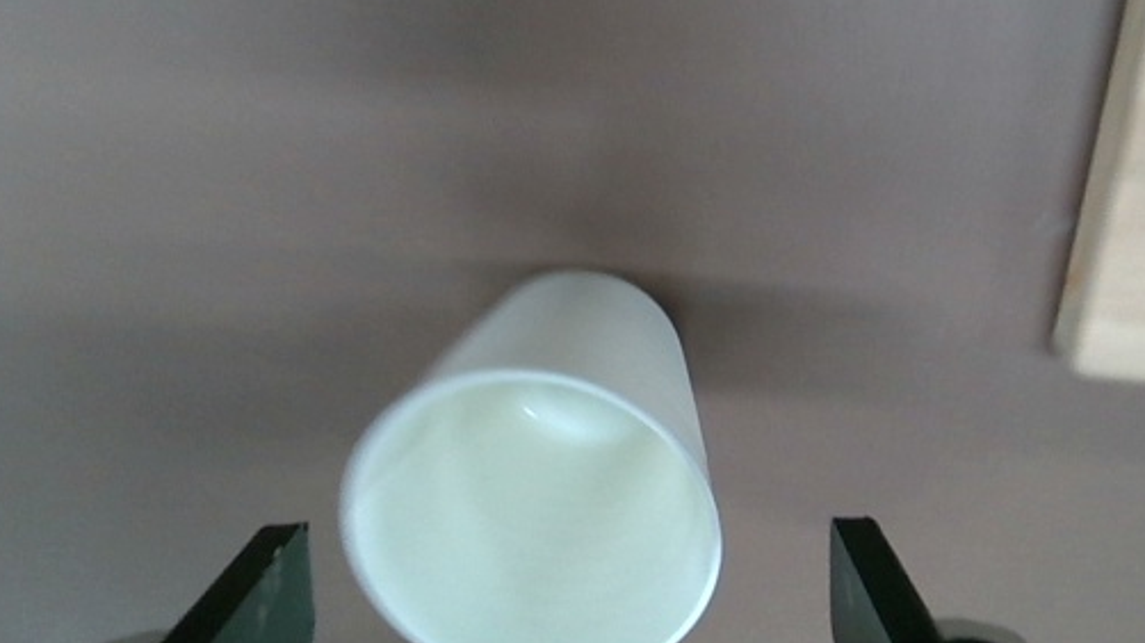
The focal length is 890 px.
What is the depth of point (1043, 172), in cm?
22.6
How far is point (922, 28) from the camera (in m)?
0.218
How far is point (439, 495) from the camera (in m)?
0.208
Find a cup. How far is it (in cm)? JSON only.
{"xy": [530, 527], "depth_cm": 22.1}
